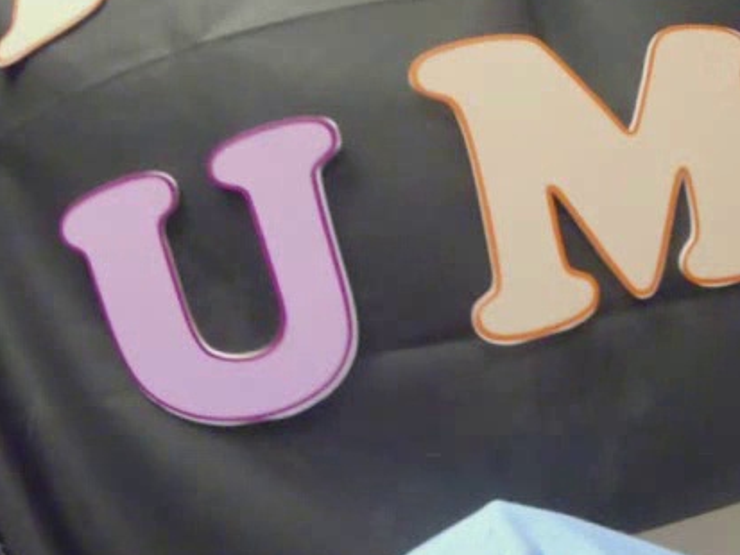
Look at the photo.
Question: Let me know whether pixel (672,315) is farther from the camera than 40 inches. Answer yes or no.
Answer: no

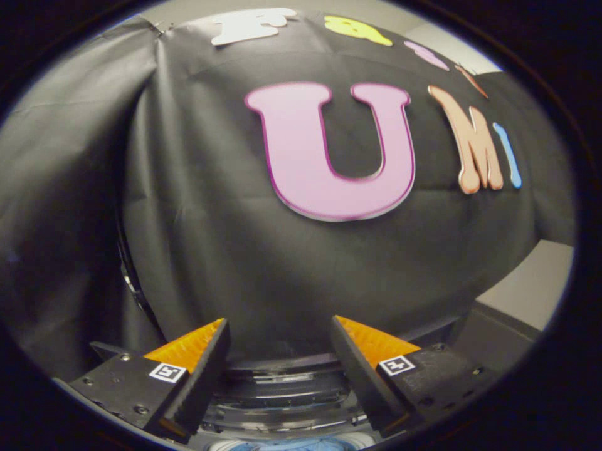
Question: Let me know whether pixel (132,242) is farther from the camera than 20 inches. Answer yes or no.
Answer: no

